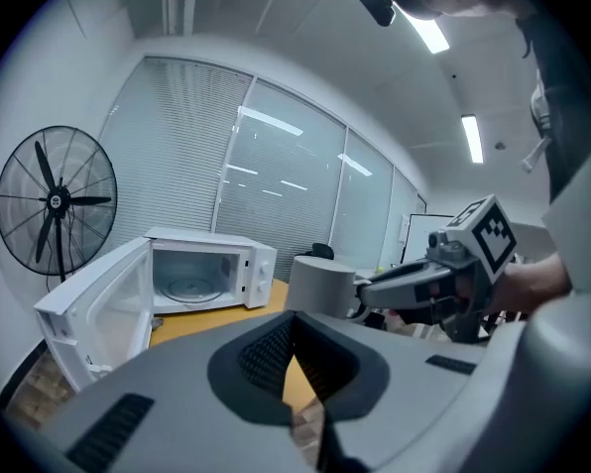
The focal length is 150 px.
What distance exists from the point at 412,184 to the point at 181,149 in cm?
354.5

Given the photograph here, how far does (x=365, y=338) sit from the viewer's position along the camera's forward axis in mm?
60

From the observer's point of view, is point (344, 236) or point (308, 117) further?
point (344, 236)

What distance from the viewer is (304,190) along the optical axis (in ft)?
4.357

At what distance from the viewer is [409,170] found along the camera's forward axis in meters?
2.361

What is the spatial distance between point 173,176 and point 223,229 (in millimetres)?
531

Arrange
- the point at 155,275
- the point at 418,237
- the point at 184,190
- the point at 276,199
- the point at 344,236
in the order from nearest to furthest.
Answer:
the point at 155,275 < the point at 184,190 < the point at 276,199 < the point at 344,236 < the point at 418,237

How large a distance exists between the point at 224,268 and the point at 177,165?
0.846 metres

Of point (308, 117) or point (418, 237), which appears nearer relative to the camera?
point (308, 117)

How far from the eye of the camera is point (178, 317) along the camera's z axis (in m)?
0.368

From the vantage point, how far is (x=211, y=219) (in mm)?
989

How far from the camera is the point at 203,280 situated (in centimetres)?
59.5

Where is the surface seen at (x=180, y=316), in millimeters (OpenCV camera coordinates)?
(-371, 260, 376)

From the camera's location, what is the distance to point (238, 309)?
52.4 centimetres

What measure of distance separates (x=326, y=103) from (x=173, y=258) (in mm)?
1972

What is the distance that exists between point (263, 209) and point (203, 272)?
0.688m

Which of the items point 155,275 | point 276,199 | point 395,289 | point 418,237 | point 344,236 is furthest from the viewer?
point 418,237

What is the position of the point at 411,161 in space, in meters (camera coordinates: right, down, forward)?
(2.308, -1.514, 2.400)

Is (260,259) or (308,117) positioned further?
(308,117)

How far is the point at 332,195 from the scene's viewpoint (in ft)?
4.885

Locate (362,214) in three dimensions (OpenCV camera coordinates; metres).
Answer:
(0.825, -0.271, 1.756)

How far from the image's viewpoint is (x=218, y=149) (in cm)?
94.3

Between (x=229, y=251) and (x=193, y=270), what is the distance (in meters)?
0.285
